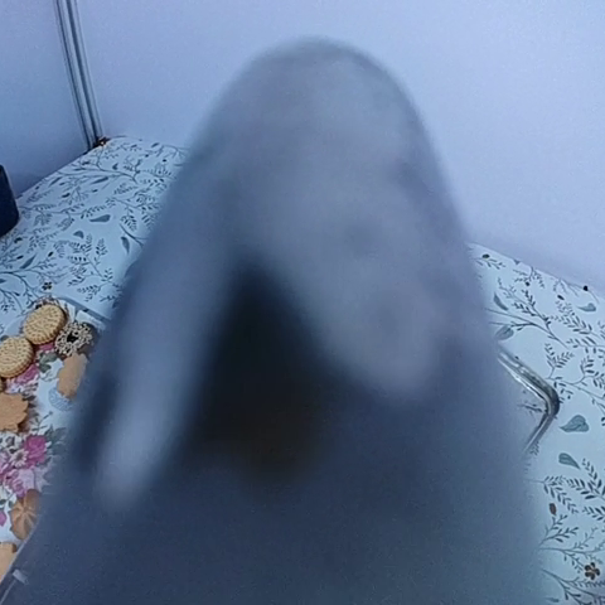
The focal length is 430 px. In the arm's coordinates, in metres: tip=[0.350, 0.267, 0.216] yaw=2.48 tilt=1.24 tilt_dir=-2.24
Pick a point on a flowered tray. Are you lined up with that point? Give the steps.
Flowered tray: at (8, 465)
Where the gripper would land, going straight down: (303, 601)
Offset right in the image ≈ -0.250 m
Offset up in the image ≈ 0.080 m
Image right, in the arm's axes = (cos(yaw), sin(yaw)) = (cos(2.48), sin(2.48)) = (-0.789, 0.614)
Image up, in the arm's axes = (-sin(yaw), cos(yaw)) = (-0.614, -0.789)
Move = offset right × image right + offset up × image up = -0.250 × (-0.789, 0.614) + 0.080 × (-0.614, -0.789) = (0.148, -0.217) m
Goal = tip + move = (0.350, 0.267) + (0.148, -0.217) = (0.498, 0.050) m
Distance to move = √(0.148² + (-0.217)²) = 0.263 m
Lined up (within 0.02 m)? 0.263 ≥ 0.02, so no
